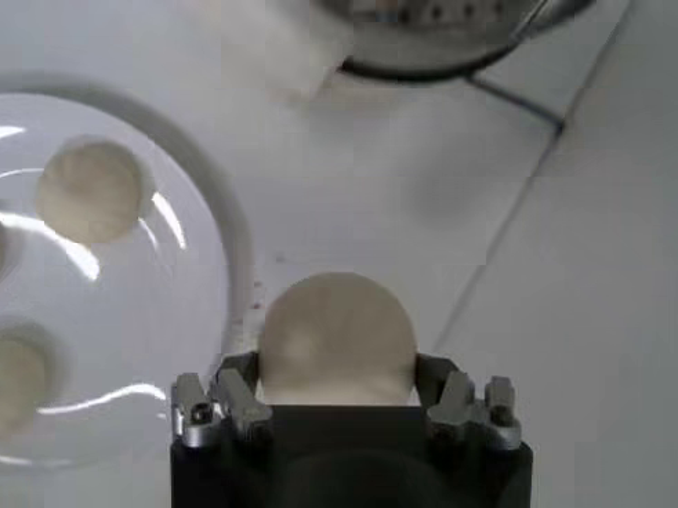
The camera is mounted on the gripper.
Estimate the distance between the camera and the spot at 562,412. (Unit: centimetres) Leave out the unit. 59.2
Which of the spot at 481,204 or the spot at 107,82 is the shorter distance from the camera? spot at 107,82
camera to the spot at 387,145 distance pls
(Unit: centimetres) Leave out the unit. 48.3
Work out how far the spot at 385,163 is from the camera's viewpoint. (Unit: centimetres) Leave out the unit. 48.5
The spot at 562,412 is how far from the spot at 387,145? (Unit: centimetres) Leave out the unit. 41.0
Which one is deeper in the image, the spot at 659,269 or the spot at 26,50? spot at 659,269
Distance of the spot at 26,50 relative to the spot at 659,269? (Unit: centimetres) Leave out the unit. 75.9
